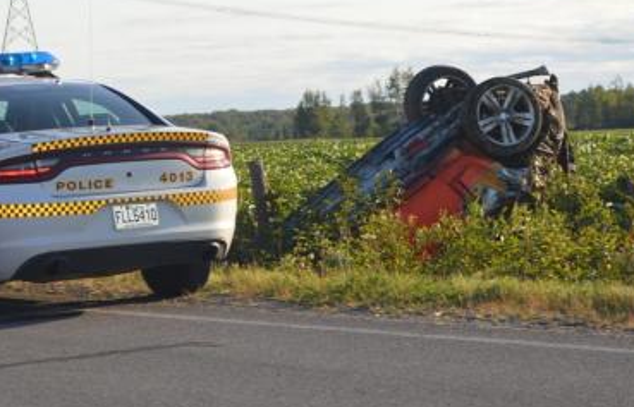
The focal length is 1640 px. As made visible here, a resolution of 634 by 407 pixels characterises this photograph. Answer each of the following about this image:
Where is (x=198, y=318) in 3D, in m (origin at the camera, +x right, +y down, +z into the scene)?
(-0.77, 0.75, 10.65)

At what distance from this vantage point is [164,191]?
1080cm

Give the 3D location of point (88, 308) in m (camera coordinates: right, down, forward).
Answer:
(-1.61, 0.74, 11.53)

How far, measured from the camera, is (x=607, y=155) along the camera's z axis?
46873mm

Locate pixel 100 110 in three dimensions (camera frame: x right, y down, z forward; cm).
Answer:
(-152, -65, 1143)

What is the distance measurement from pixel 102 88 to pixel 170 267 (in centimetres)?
141

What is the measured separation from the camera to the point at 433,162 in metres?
15.6

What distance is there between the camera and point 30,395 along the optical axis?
7.88 meters

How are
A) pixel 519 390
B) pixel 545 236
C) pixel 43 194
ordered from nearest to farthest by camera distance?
1. pixel 519 390
2. pixel 43 194
3. pixel 545 236

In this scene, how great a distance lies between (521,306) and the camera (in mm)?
10761

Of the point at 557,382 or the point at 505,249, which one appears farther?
the point at 505,249

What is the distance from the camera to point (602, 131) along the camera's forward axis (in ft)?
264

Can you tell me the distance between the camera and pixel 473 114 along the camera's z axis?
15486 millimetres

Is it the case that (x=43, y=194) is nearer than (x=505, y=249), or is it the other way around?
(x=43, y=194)

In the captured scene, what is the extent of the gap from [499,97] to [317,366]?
7625 mm

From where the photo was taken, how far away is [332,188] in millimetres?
15686

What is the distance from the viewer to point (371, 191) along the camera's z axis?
15.3 m

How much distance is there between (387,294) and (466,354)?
2777mm

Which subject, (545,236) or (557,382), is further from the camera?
(545,236)

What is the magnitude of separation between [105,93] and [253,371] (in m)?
3.94

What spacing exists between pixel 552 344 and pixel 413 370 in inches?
43.6

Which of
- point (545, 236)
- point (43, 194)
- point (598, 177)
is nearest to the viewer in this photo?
point (43, 194)

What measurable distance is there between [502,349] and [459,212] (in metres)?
6.64
